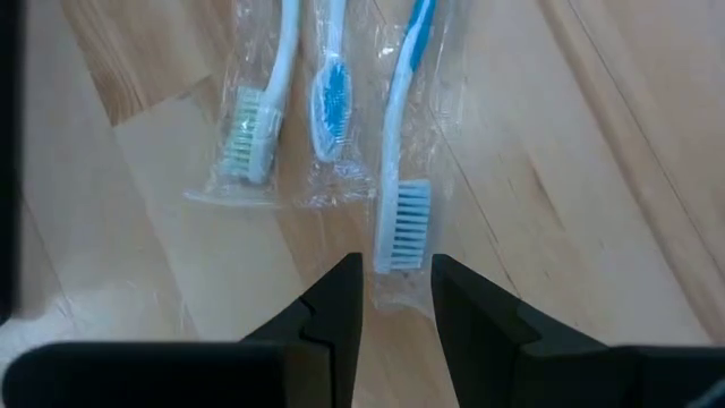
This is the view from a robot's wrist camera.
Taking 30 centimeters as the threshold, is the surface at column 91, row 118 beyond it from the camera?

No.

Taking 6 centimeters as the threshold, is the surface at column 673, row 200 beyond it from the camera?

Yes.

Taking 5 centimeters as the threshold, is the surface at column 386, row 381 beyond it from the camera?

Yes.

